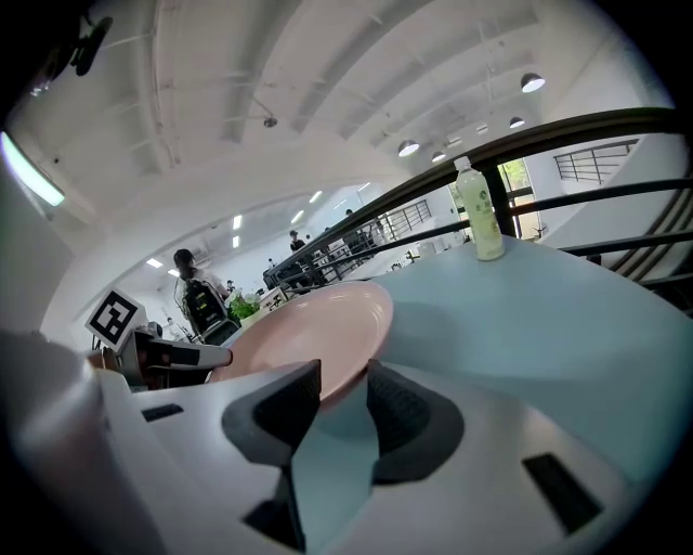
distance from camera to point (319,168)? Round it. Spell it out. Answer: three hundred twenty-eight centimetres
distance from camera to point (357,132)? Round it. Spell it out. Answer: three hundred fifty-five centimetres
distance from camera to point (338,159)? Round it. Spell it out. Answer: three hundred sixty-one centimetres
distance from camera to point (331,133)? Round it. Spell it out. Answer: three hundred forty-five centimetres
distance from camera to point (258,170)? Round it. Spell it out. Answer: two hundred forty-four centimetres
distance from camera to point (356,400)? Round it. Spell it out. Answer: sixteen centimetres
